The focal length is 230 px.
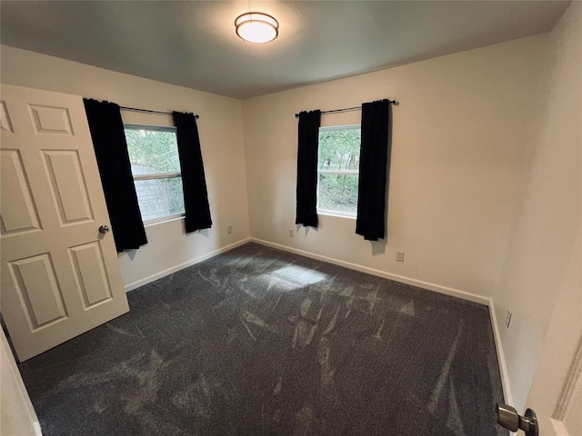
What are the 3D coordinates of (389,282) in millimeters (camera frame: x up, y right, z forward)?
(-774, 1174, 2787)

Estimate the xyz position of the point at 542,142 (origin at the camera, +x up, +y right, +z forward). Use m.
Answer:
(0.52, 1.72, 1.61)

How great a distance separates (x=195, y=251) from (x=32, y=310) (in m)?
1.70

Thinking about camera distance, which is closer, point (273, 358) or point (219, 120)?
point (273, 358)

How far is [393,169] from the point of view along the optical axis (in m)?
2.59

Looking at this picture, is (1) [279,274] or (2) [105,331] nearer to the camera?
(2) [105,331]

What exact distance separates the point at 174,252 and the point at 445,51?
3639 millimetres

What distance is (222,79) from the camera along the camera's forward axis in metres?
2.70

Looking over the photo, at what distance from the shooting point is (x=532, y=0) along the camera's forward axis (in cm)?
137

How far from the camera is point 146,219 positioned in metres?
2.85

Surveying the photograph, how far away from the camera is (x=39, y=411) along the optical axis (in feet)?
4.65

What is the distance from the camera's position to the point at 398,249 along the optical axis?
2734 millimetres

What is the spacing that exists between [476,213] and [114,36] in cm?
338

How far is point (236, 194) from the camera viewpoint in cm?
387

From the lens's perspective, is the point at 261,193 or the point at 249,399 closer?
the point at 249,399

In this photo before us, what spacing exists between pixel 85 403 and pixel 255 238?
2894mm

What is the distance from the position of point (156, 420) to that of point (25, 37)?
277cm

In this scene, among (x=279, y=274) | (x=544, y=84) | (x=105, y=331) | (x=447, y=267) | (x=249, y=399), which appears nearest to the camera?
(x=249, y=399)

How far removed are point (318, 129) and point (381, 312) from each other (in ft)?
7.30

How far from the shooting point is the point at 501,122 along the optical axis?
199cm

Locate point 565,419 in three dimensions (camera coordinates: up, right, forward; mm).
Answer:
(-374, 509, 435)

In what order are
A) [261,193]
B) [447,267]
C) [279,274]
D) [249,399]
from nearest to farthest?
[249,399]
[447,267]
[279,274]
[261,193]

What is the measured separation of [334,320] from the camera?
217 cm
